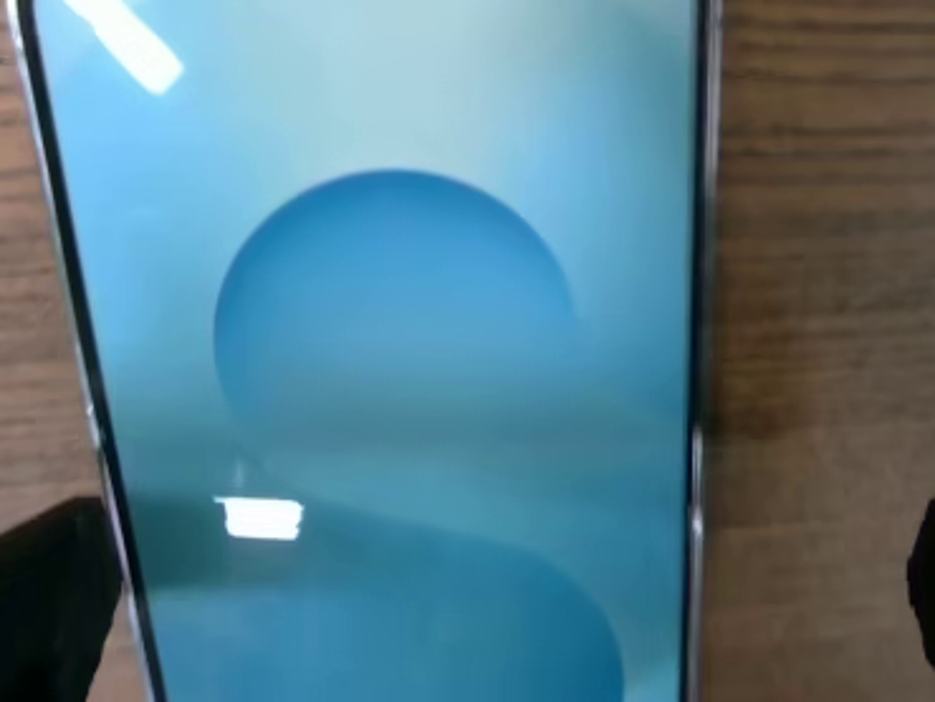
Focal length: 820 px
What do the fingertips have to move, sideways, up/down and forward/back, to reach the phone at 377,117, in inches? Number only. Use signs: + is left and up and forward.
[0.6, 1.8, 0.7]
